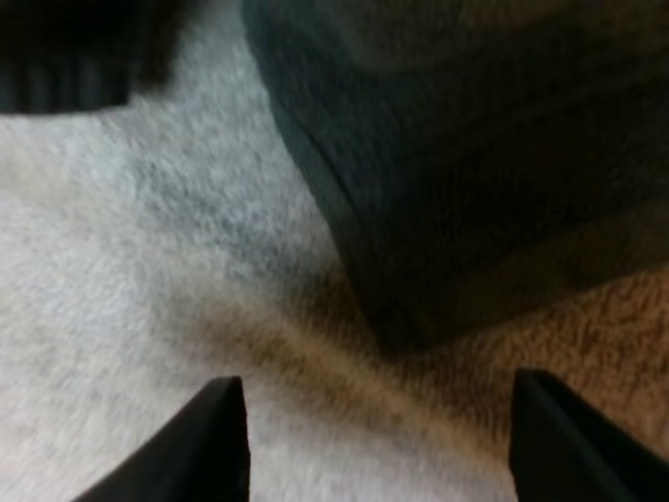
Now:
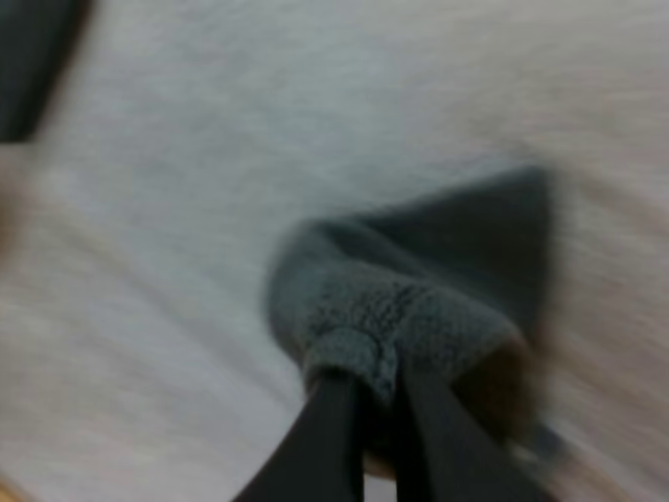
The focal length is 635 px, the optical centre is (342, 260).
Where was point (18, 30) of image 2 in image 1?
out of view
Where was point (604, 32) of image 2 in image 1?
out of view
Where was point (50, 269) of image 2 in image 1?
out of view
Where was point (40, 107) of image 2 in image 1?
out of view
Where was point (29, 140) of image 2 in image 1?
out of view
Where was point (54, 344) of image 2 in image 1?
out of view
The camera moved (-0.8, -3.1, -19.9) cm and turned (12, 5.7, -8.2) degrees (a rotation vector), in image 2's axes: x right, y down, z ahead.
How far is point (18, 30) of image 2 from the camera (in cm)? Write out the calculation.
Same point in image 1: out of view, so can't triangulate
Depth by eye ≈ 34.1 cm
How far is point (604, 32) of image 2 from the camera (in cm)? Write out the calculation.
Same point in image 1: out of view, so can't triangulate
Depth by eye ≈ 36.8 cm
